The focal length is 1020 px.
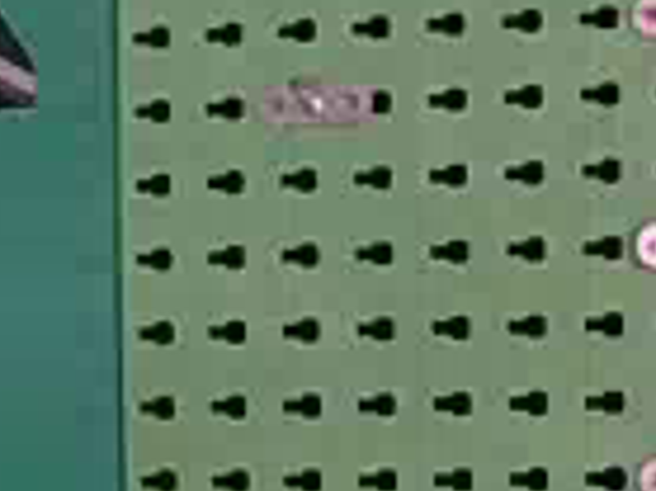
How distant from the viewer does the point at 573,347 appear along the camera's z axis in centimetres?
69.0

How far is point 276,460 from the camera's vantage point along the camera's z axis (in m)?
0.73

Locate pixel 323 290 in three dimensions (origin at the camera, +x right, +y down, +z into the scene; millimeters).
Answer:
(-1, 33, 734)

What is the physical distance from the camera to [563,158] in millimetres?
707

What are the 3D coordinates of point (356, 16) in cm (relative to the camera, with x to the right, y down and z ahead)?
(2.3, -16.2, 75.2)

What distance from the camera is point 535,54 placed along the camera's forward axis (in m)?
0.72

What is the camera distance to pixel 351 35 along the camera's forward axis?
0.75 metres

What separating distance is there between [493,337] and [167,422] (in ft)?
0.80

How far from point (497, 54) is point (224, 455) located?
345mm

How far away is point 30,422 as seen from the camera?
0.76 meters

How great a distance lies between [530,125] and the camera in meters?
0.71

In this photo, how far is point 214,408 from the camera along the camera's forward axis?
2.470ft

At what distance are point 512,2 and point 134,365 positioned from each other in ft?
1.23

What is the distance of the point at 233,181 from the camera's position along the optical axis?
0.78 m

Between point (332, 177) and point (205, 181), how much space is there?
0.306 feet

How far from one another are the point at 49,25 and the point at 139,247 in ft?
0.57

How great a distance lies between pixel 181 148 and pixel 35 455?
9.68 inches

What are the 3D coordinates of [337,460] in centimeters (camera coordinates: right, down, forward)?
(0.8, 15.2, 71.7)
